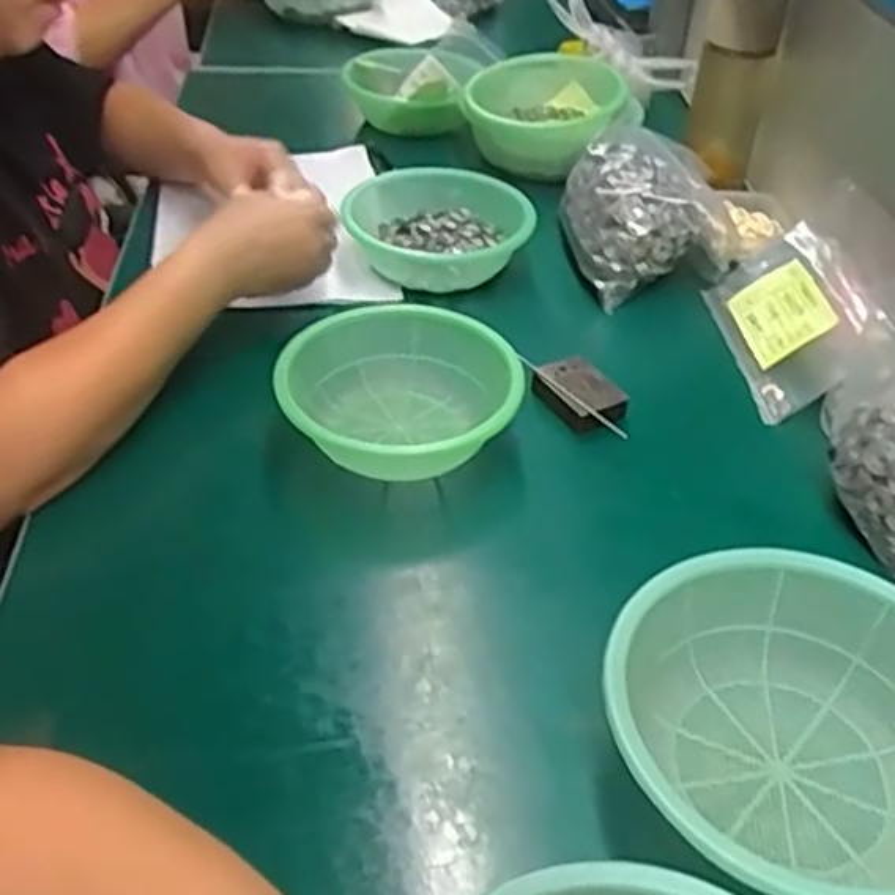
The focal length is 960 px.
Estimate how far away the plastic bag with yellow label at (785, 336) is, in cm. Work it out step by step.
Edge pixels: (748, 258), (831, 388)
Actual size ≈ 12.0 cm
Apparent size = √((831 - 748)² + (388 - 258)²) = 154 px
Depth = focal length · actual size / apparent size = 960 · 12.0 / 154 = 74.8 cm
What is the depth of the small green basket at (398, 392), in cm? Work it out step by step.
Edge pixels: (273, 392), (525, 392)
Actual size ≈ 17.5 cm
Apparent size = 525 - 273 = 252 px
Depth = focal length · actual size / apparent size = 960 · 17.5 / 252 = 66.7 cm
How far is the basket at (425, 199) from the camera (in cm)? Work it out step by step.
Edge pixels: (340, 221), (536, 221)
Actual size ≈ 17.4 cm
Apparent size = 536 - 340 = 196 px
Depth = focal length · actual size / apparent size = 960 · 17.4 / 196 = 85.2 cm
